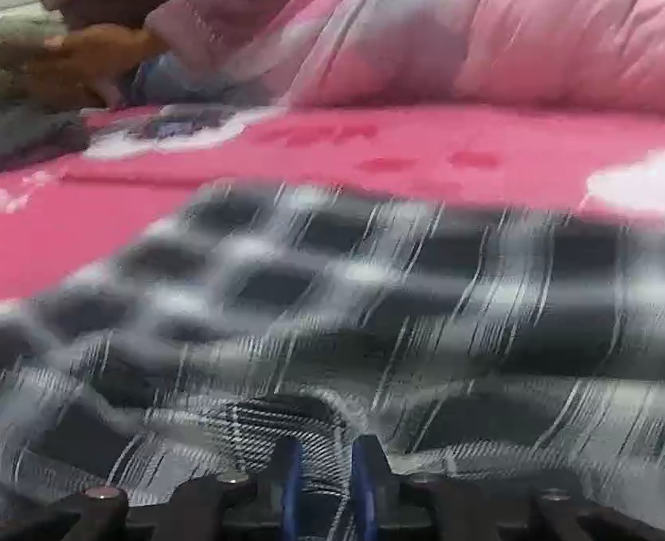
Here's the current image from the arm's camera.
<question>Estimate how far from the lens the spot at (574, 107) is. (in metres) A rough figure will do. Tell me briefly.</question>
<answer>The camera sees the spot at (574, 107) at a depth of 0.61 m.</answer>
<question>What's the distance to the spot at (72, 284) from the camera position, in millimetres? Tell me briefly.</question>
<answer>Along the camera's viewing axis, the spot at (72, 284) is 276 mm out.</answer>
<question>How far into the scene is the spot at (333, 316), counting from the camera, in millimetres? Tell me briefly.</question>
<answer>The range from the camera to the spot at (333, 316) is 240 mm.</answer>
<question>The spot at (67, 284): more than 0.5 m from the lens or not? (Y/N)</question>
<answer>N</answer>
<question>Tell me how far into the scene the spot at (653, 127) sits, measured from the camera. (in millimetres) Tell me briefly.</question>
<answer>The camera sees the spot at (653, 127) at a depth of 540 mm.</answer>
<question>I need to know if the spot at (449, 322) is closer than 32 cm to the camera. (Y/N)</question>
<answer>Y</answer>
